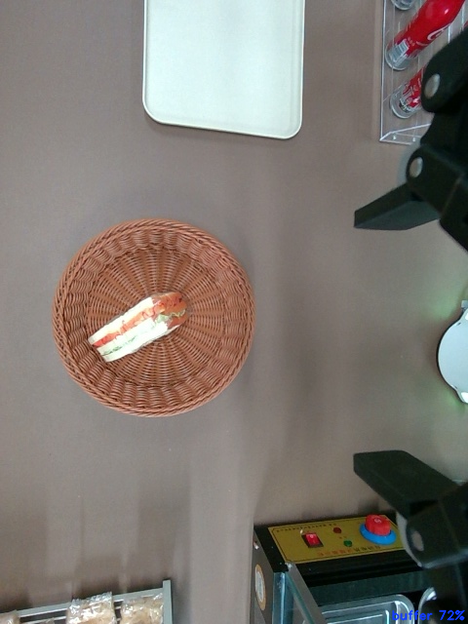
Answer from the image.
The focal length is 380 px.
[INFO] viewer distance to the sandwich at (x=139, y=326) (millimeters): 496
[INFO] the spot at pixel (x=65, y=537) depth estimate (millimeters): 591
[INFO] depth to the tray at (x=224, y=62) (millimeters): 623
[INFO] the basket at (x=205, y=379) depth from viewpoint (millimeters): 599
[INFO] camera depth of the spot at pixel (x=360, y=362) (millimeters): 699
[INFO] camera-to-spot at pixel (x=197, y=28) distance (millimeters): 610
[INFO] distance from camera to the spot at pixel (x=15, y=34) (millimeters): 553
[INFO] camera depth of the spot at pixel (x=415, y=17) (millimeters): 613
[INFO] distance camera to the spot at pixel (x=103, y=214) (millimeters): 588
